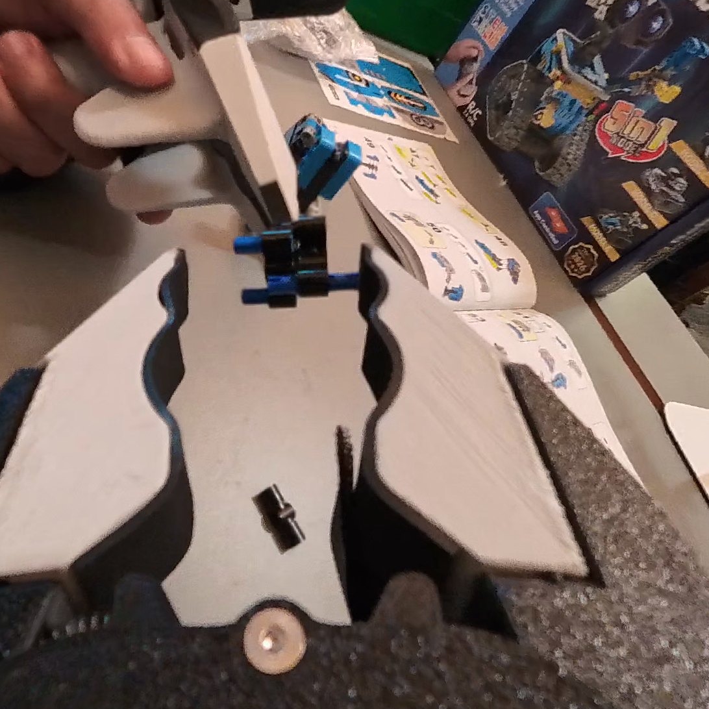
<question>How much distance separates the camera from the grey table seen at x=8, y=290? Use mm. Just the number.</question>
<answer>190</answer>
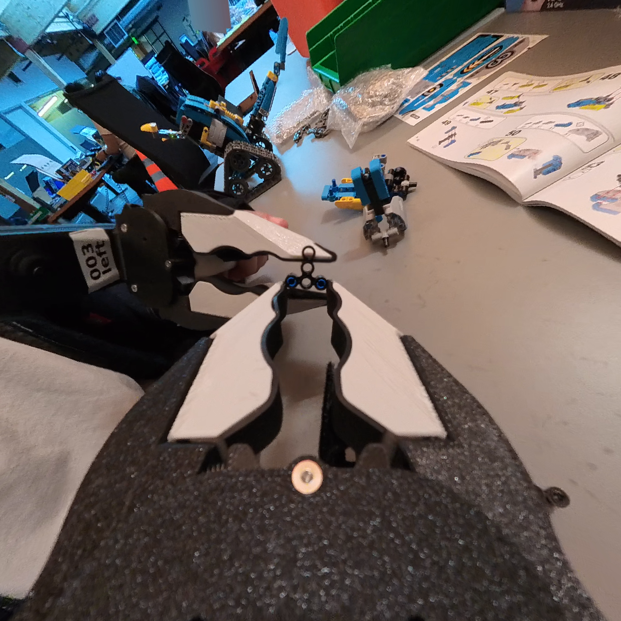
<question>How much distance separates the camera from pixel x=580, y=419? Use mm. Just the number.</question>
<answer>132</answer>
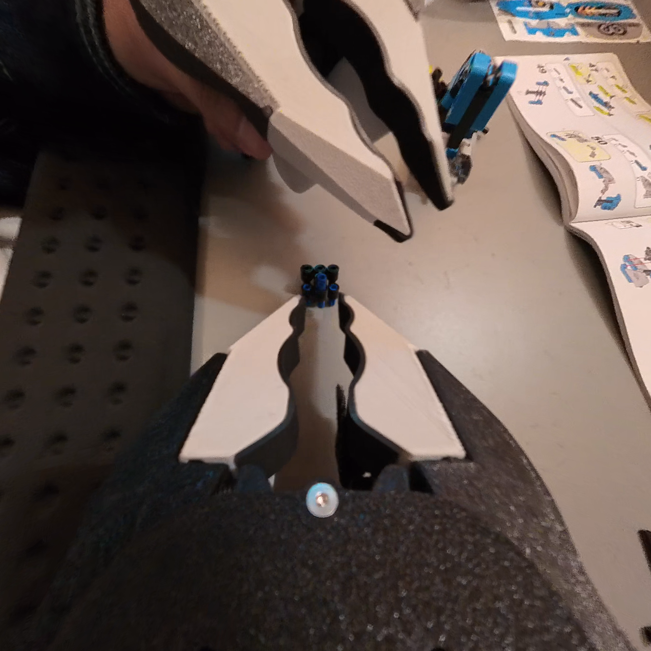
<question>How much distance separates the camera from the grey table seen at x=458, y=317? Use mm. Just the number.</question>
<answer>184</answer>
